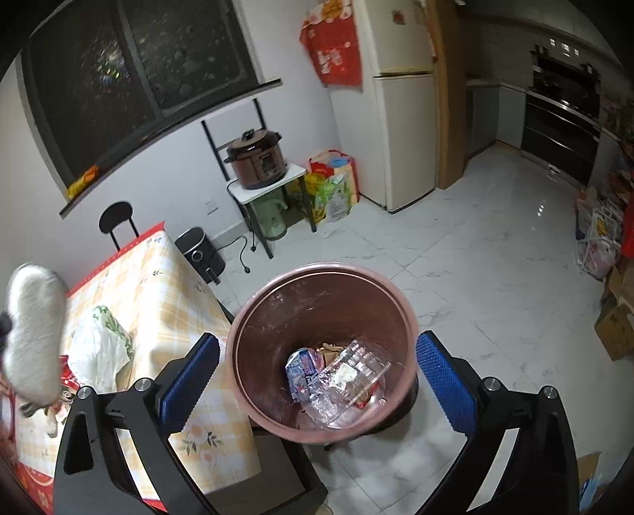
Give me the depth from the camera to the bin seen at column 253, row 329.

36 cm.

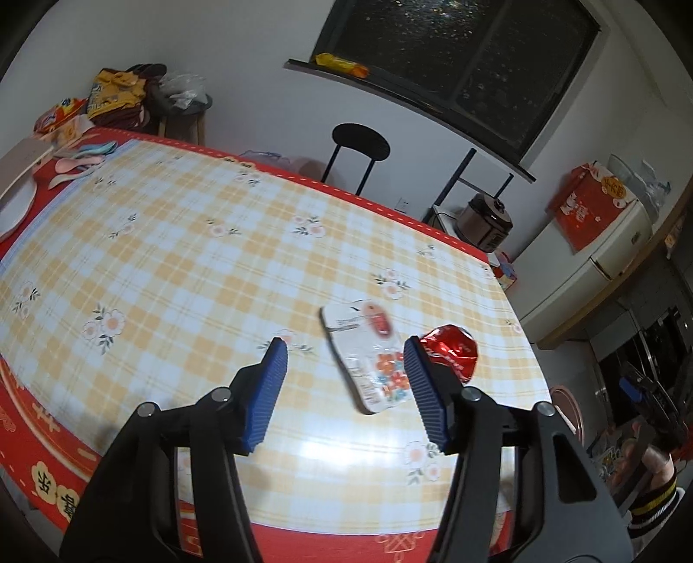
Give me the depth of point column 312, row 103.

107 cm.

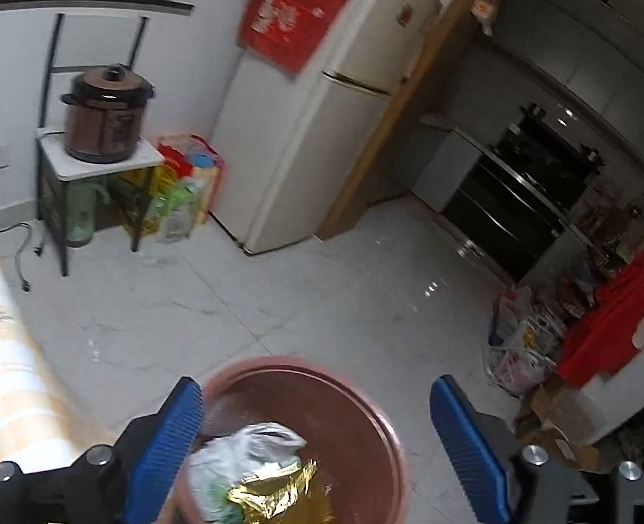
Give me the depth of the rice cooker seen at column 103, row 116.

84 cm.

